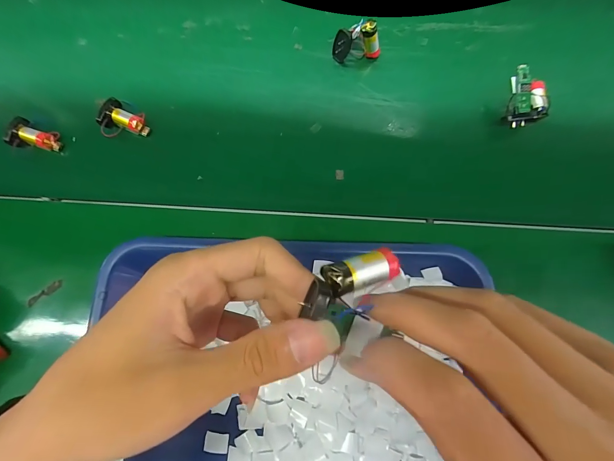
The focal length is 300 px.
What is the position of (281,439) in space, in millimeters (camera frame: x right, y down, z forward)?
(-21, 173, 245)

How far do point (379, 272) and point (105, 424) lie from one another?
0.389 ft

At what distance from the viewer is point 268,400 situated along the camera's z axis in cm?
24.9

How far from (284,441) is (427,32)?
0.44 m

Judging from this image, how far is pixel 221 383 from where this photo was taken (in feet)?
0.35

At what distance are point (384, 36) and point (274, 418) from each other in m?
0.41

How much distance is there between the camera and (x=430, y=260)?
260 millimetres

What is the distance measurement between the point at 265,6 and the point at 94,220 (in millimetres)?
413

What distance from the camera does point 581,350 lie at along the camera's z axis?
11.0 centimetres

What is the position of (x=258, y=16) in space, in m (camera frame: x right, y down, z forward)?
(-0.058, -0.257, 0.356)

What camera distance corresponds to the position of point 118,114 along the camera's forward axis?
315 mm

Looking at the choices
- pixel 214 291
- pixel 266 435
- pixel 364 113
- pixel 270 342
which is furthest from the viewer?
pixel 364 113

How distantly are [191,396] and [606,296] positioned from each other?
35.4cm

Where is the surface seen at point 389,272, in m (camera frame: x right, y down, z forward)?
(0.038, 0.020, 0.137)

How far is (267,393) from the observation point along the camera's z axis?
0.25 metres

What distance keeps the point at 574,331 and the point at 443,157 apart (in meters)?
0.30

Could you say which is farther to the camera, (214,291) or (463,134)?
(463,134)

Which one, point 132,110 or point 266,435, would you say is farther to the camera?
point 132,110

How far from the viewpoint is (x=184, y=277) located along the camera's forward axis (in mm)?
123

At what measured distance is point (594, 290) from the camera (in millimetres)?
272

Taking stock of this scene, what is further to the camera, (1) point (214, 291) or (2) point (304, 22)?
(2) point (304, 22)

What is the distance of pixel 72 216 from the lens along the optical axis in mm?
448

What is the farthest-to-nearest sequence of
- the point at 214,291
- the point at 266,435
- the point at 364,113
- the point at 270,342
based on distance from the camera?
1. the point at 364,113
2. the point at 266,435
3. the point at 214,291
4. the point at 270,342
